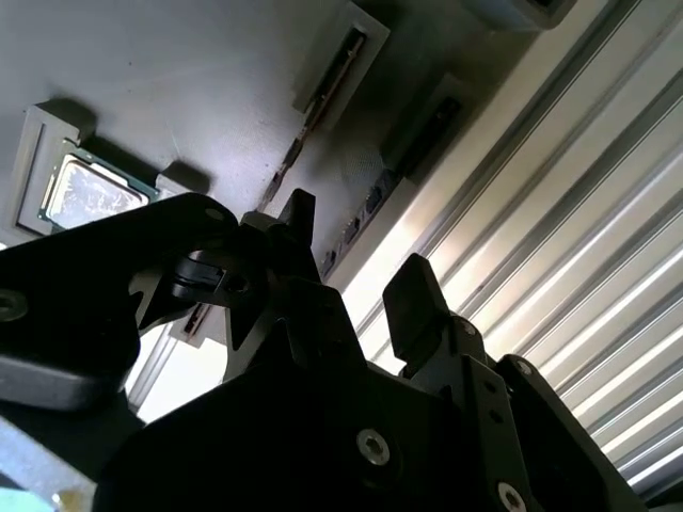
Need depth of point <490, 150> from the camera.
Approx. 6.7 in

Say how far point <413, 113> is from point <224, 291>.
Approx. 3.9 in

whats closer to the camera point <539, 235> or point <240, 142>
Point <240, 142>

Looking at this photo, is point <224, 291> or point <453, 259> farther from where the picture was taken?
Point <453, 259>

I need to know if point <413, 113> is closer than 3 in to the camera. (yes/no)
No

